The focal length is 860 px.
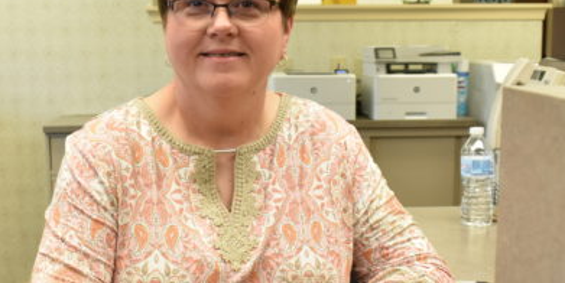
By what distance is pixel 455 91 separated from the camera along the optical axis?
3966 millimetres

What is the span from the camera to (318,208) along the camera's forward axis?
1.50 m

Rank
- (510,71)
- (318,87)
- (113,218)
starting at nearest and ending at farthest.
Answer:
(113,218) → (510,71) → (318,87)

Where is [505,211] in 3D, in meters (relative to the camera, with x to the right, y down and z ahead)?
(0.17, 0.05, 0.68)

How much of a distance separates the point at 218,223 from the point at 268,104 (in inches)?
11.2

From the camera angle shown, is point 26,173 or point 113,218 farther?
point 26,173

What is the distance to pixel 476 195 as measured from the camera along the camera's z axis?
7.80 feet

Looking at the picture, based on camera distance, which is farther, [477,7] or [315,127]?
[477,7]

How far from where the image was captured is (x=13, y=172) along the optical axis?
4158mm

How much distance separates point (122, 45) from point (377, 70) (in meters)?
1.23

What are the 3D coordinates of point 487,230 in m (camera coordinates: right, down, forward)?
(0.54, 0.24, 2.29)

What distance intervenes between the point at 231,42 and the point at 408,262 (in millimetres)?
482

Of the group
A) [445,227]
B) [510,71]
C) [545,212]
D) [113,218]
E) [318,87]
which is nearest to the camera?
[545,212]

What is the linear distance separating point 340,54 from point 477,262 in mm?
2554

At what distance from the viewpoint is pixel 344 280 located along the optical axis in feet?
4.93

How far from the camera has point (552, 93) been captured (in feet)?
1.98

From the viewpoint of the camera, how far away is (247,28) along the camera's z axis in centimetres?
146

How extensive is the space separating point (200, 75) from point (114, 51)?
2.78 meters

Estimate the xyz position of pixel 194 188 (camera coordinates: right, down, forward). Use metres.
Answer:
(-0.15, 0.08, 1.45)

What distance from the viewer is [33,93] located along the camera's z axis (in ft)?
13.5

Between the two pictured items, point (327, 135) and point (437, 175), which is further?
point (437, 175)

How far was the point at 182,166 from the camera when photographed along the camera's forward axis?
1.46 metres

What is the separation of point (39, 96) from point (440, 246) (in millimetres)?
2603
